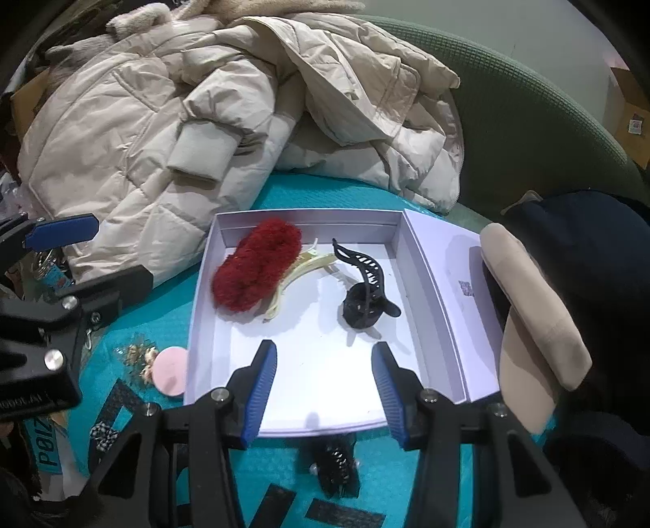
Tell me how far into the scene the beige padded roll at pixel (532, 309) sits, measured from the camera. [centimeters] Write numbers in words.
Sixteen centimetres

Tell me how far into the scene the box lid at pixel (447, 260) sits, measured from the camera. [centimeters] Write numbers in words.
Twenty-five centimetres

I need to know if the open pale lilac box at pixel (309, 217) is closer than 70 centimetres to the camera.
Yep

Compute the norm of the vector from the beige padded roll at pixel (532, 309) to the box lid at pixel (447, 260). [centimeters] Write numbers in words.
Eleven centimetres

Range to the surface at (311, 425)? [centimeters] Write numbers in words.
Twenty centimetres

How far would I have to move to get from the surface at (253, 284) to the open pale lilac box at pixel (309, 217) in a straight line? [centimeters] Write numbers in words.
Eleven centimetres

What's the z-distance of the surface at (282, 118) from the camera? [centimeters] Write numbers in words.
Twenty-six centimetres

